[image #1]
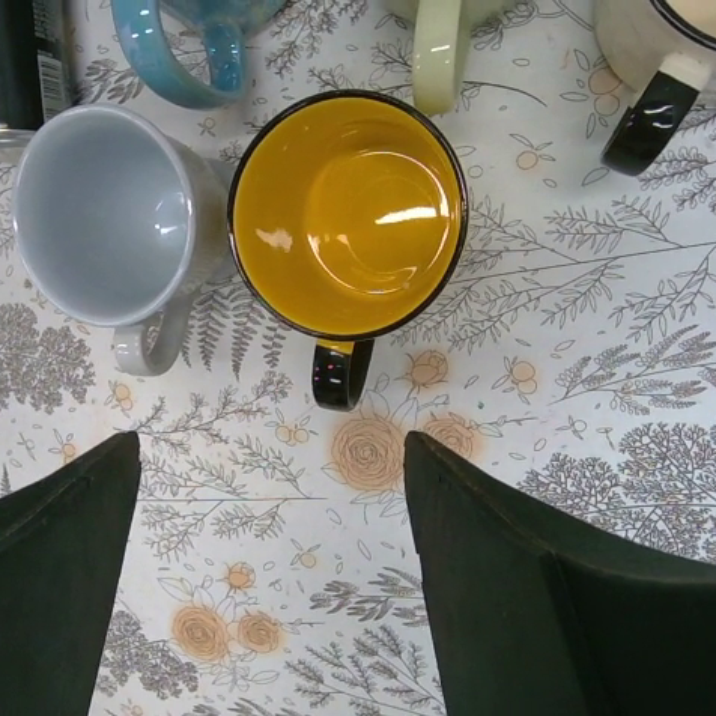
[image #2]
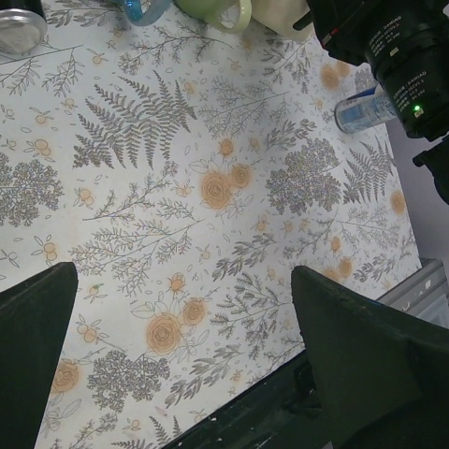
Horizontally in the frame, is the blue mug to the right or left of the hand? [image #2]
left

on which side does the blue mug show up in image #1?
left

